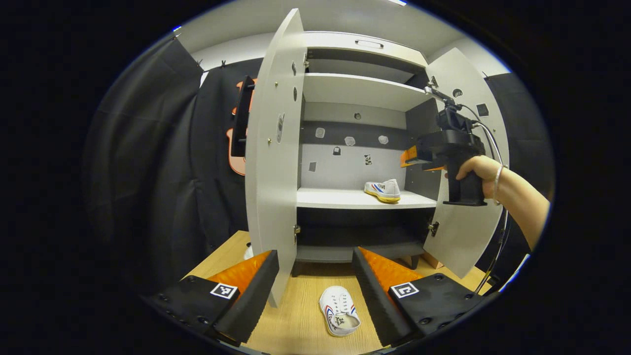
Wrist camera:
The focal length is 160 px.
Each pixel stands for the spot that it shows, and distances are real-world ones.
The straight-line distance between pixel [280, 143] and pixel [374, 246] is 496 mm.
Looking through the camera, pixel [280, 143] is about 254 mm away.
In the depth comparison of pixel [375, 121] and pixel [291, 79], the closer one is pixel [291, 79].
Pixel [280, 208] and pixel [374, 246] differ in depth, and the closer of them is pixel [280, 208].
The distance from the camera to pixel [304, 169] is 716 mm.
Measured from the camera, pixel [193, 200] is 819 mm away.
